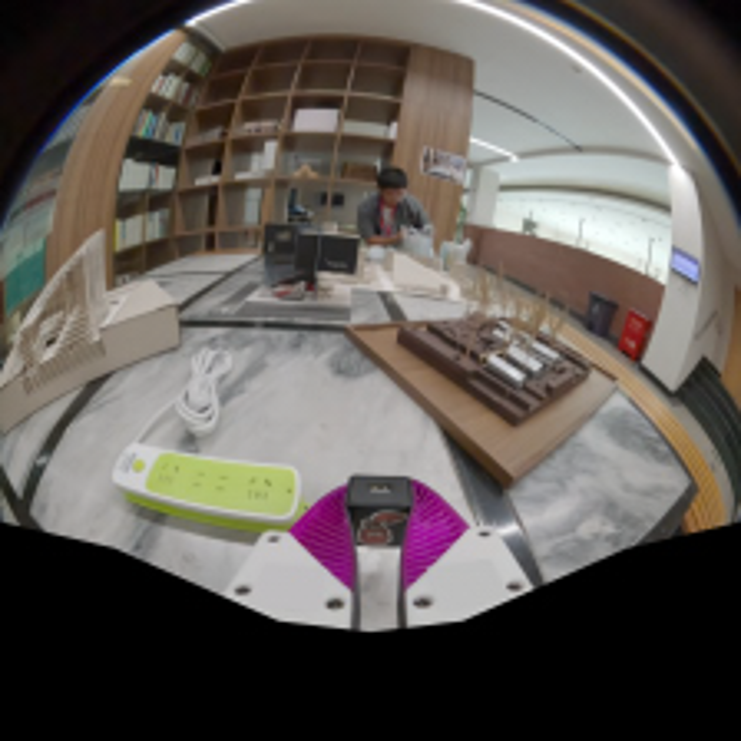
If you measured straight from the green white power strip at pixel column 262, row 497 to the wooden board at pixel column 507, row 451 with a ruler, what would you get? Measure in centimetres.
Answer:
29.5
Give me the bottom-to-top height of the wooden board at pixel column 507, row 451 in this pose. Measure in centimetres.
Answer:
2.2
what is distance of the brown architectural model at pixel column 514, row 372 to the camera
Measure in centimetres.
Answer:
45.0
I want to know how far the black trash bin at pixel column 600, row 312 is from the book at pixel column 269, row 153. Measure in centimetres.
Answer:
474.4
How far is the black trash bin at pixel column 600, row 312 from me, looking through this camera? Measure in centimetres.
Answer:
325.5
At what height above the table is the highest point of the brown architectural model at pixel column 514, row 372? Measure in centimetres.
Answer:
5.1
